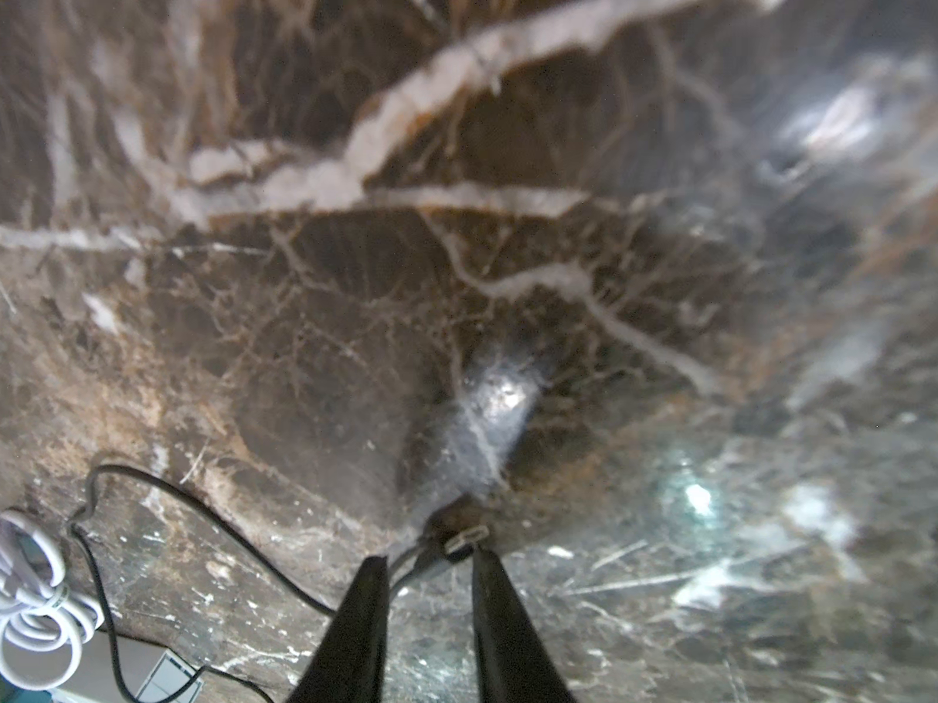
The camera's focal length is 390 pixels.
Q: My fingers need to get to the plug at pixel (466,536). Left or right, up or down, forward or back, by how much each? Answer in centimetres.
A: 0.8 cm to the right / 0.7 cm up / 0.4 cm forward
